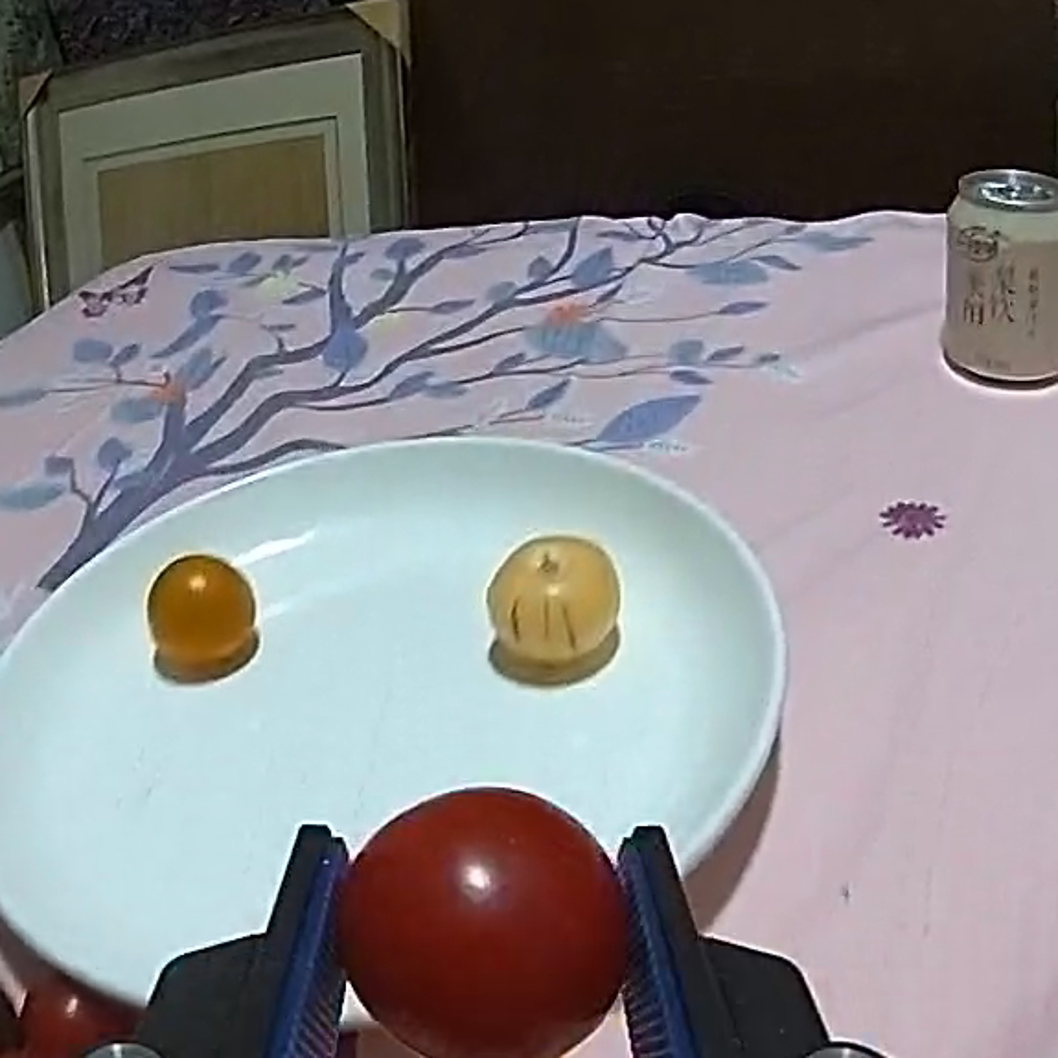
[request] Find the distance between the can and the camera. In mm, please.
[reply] 450
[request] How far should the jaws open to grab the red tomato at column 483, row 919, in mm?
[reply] 29
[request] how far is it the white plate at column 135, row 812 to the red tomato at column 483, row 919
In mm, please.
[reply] 264
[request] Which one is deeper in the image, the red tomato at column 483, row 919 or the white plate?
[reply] white plate
